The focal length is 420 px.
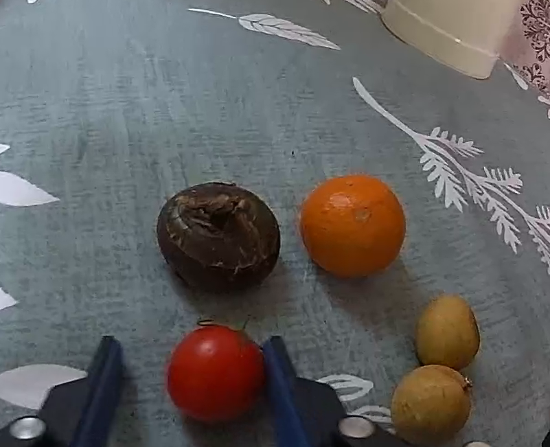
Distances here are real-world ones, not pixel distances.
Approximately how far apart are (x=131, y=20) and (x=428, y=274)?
9.54 inches

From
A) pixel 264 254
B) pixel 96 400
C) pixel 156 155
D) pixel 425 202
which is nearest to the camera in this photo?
pixel 96 400

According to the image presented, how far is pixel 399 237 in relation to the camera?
150mm

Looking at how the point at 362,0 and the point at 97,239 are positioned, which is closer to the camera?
the point at 97,239

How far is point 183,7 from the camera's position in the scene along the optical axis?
28.4 centimetres

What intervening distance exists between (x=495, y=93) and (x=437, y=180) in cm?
19.9

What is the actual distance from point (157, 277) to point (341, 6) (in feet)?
1.148

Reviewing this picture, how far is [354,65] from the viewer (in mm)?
278

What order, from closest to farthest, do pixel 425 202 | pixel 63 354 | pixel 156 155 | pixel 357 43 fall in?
pixel 63 354 → pixel 156 155 → pixel 425 202 → pixel 357 43

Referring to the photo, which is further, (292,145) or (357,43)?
(357,43)

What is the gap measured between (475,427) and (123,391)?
0.415 feet

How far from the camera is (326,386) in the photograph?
9.7cm

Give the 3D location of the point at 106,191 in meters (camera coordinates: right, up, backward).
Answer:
(-0.067, 0.013, -0.159)

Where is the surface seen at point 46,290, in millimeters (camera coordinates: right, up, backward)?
(-76, -22, -126)

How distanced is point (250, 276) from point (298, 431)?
63 millimetres

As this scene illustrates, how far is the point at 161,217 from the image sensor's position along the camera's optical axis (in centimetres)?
14.1

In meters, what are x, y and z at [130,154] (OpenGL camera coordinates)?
(-0.062, 0.031, -0.175)

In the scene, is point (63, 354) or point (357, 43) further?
point (357, 43)

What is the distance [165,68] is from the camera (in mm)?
224

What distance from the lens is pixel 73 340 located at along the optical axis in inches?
4.65

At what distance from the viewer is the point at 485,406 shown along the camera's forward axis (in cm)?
14.0

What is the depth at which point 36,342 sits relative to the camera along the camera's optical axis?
0.372 feet

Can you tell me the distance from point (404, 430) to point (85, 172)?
155 millimetres
